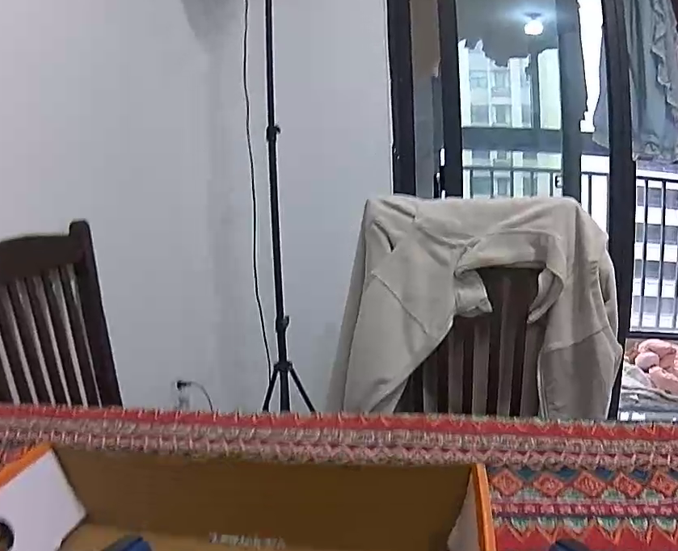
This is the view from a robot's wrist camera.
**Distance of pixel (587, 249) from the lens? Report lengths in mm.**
1033 mm

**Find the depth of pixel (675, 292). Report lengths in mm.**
3398 mm

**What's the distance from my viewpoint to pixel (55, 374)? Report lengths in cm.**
103.1 cm

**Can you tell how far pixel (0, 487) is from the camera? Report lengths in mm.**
349 mm

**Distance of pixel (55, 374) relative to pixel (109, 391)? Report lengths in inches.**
7.0 in

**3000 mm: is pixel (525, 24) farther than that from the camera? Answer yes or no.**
No

